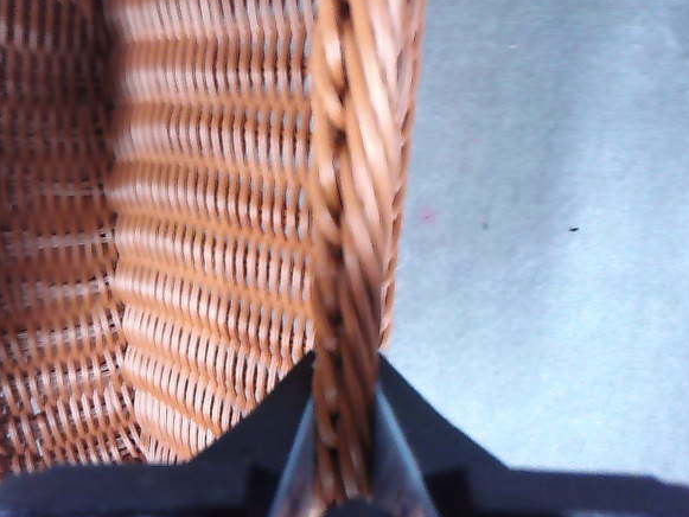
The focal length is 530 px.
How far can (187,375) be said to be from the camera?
226 millimetres

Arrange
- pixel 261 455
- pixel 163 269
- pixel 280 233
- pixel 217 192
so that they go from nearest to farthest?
pixel 261 455
pixel 280 233
pixel 217 192
pixel 163 269

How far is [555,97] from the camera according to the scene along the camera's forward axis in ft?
1.114

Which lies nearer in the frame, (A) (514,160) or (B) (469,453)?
(B) (469,453)

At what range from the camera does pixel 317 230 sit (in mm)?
105

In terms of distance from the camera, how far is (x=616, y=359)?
0.341 m

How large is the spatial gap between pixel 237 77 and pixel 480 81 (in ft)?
0.665

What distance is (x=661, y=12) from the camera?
327mm

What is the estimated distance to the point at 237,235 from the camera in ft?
0.658

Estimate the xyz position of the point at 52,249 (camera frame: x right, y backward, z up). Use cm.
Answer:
(-13.0, -24.1, 0.4)

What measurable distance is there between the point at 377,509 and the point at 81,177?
0.736 ft

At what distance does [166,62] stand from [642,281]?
11.80 inches

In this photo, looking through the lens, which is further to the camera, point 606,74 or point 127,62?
point 606,74

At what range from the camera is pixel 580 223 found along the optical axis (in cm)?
34.0

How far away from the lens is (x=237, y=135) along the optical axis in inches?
7.77

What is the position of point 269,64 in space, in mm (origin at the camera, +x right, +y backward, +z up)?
(-26, -186, 67)

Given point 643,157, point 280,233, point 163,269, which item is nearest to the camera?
point 280,233

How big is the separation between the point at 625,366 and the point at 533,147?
15.2 cm

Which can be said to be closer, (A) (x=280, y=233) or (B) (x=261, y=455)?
(B) (x=261, y=455)

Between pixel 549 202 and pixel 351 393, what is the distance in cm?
27.6

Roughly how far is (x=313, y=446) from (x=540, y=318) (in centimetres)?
29.3

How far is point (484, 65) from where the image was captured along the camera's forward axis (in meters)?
0.346

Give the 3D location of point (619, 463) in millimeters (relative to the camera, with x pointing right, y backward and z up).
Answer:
(177, -343, -132)
